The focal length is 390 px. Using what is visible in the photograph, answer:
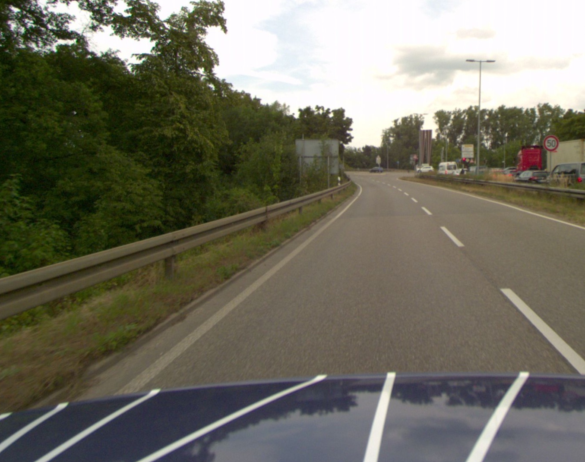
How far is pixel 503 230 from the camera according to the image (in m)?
9.56

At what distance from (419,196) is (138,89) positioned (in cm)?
1587

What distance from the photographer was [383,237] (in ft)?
32.4

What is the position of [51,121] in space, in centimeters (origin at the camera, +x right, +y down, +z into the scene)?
(-806, -396, 1586)

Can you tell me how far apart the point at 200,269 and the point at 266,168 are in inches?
665

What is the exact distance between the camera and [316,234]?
11.3m

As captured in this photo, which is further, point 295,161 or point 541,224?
point 295,161

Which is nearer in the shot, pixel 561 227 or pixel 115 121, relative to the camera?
pixel 561 227

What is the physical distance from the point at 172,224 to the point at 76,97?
664cm

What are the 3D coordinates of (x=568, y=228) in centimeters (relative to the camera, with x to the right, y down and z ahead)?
(721, 5, 903)

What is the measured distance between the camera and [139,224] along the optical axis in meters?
20.8

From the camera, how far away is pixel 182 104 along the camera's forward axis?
20.8 m

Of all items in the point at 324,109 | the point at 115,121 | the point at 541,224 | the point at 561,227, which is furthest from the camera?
the point at 324,109

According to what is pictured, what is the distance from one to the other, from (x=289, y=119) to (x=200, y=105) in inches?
1538

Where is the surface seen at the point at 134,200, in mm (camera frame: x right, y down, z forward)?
(-6997, -1570, 20861)

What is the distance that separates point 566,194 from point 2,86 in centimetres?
2046

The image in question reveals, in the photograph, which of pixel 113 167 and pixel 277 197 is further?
pixel 277 197

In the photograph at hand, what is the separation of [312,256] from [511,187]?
16.6m

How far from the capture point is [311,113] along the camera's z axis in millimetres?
43955

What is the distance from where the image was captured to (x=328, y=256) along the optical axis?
27.2 ft

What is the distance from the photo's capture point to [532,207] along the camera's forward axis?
43.5ft

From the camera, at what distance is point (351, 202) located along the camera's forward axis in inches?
871

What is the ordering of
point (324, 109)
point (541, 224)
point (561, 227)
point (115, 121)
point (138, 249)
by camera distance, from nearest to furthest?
point (561, 227), point (541, 224), point (138, 249), point (115, 121), point (324, 109)
